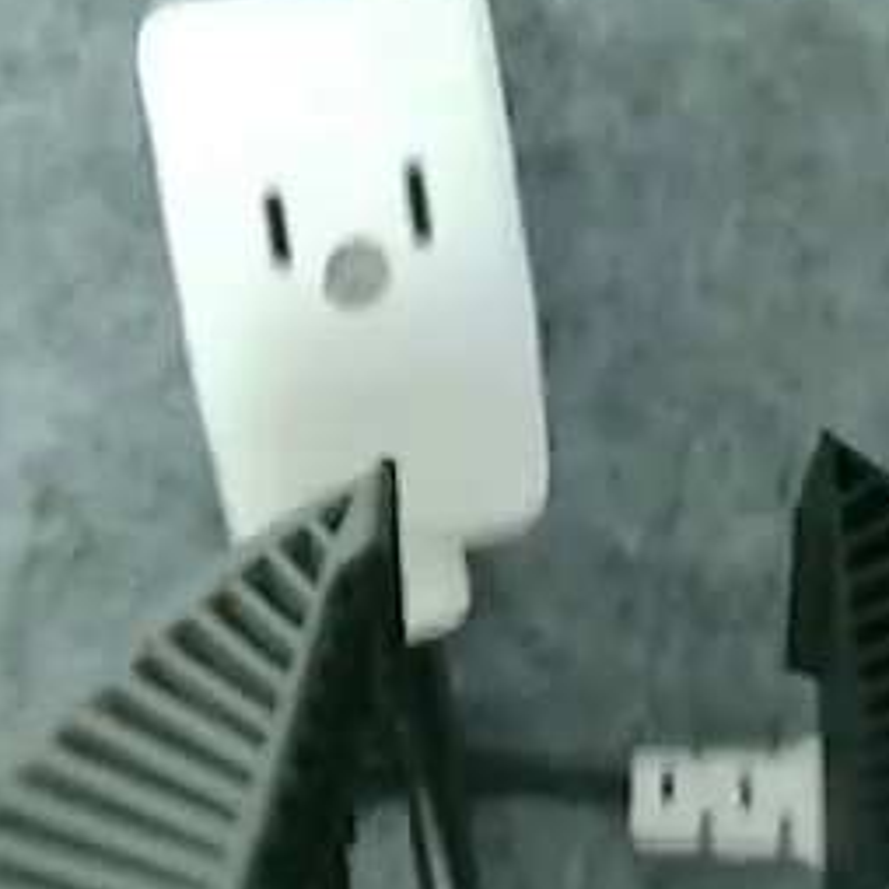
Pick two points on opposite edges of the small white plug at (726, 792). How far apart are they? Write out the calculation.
Real size ≈ 1.0 cm
Edges: (726, 747), (726, 859)
Size in pixels = 859 - 747 = 112 px
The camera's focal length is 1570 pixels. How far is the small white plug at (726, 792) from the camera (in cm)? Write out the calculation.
Depth = focal length * real size / size in pixels = 1570 * 1.0 / 112 = 14.0 cm
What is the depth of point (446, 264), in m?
0.131
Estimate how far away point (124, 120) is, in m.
0.151
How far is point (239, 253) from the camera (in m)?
0.130
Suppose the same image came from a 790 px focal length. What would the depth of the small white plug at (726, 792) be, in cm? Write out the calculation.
Depth = focal length * real size / size in pixels = 790 * 1.0 / 112 = 7.1 cm
